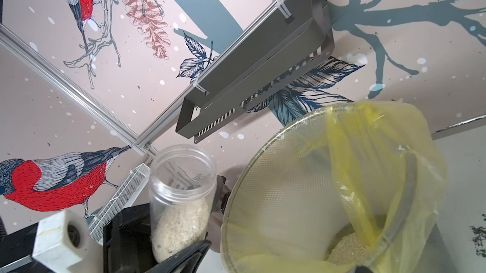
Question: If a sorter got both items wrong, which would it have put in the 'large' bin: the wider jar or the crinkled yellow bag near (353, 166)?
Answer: the wider jar

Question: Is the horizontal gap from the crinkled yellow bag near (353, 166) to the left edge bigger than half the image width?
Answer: yes

